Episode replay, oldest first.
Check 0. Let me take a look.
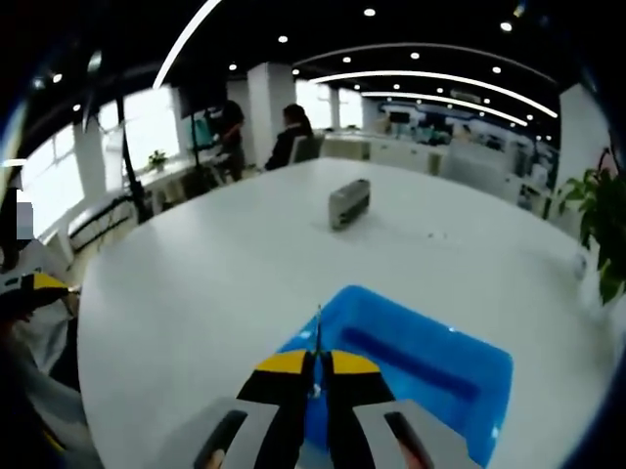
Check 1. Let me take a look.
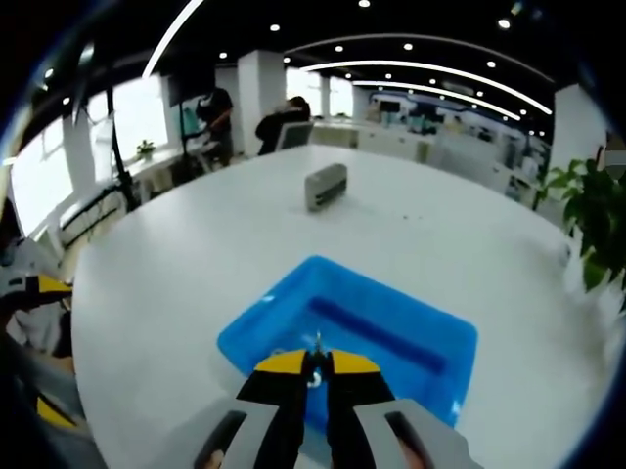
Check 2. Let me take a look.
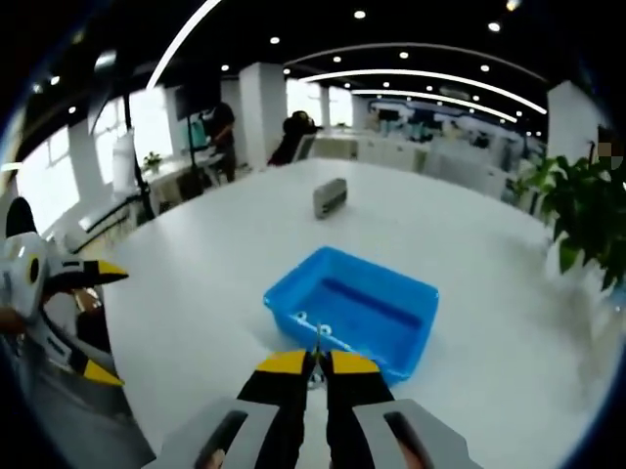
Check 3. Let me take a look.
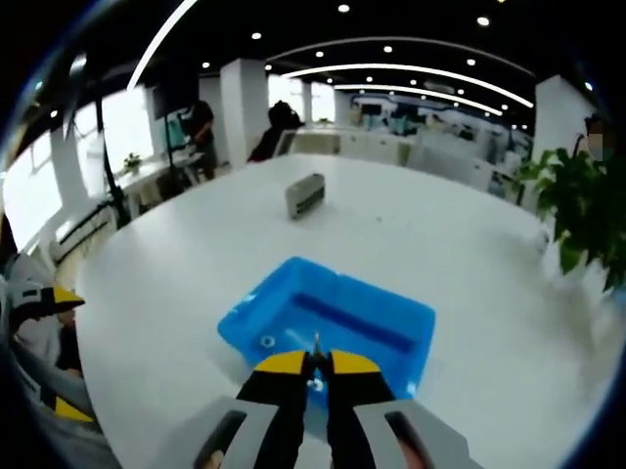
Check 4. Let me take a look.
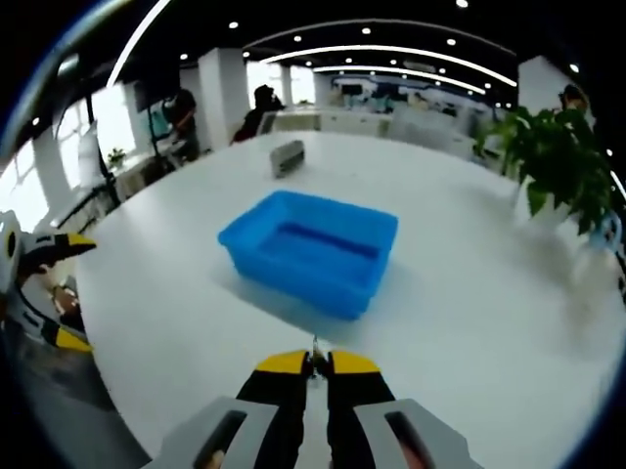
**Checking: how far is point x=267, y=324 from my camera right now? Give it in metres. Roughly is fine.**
0.2 m

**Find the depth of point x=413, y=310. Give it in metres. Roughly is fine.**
0.2 m

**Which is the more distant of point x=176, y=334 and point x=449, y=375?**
point x=176, y=334

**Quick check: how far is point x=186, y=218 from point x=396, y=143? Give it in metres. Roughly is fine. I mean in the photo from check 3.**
2.4 m

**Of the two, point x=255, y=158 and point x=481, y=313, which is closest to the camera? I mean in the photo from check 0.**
point x=481, y=313

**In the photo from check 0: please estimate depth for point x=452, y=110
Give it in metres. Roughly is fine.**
3.4 m

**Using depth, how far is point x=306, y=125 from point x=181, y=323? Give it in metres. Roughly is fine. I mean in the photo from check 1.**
1.8 m

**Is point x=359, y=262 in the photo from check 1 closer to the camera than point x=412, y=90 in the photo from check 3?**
yes

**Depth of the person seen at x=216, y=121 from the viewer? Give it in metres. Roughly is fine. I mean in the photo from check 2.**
1.9 m

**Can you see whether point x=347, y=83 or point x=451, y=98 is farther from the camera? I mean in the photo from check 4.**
point x=347, y=83

